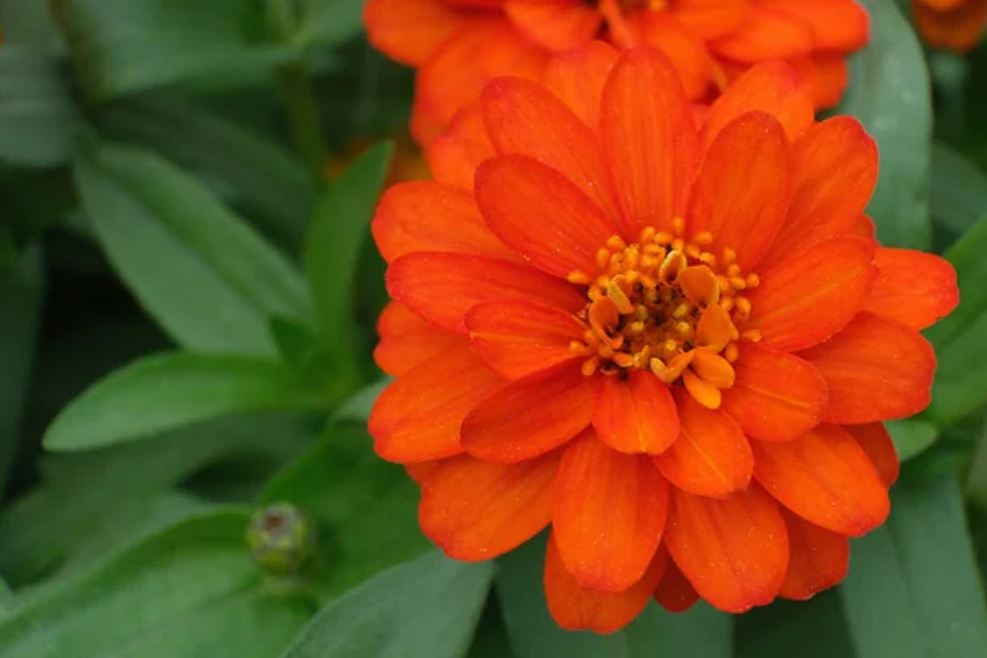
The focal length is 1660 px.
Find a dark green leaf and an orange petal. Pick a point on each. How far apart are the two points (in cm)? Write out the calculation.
Dark green leaf: at (176, 398), depth: about 21.0 cm
Orange petal: at (471, 285), depth: about 16.9 cm
Gap in the image plane: about 4.0 cm
Depth gap = 21.0 - 16.9 = 4.1 cm
Straight-line distance = sqrt(gap in the image plane^2 + depth gap^2) = sqrt(4.0^2 + 4.1^2) = 5.7 cm
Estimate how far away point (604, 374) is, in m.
0.176
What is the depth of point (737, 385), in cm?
17.0
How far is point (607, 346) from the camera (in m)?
0.175
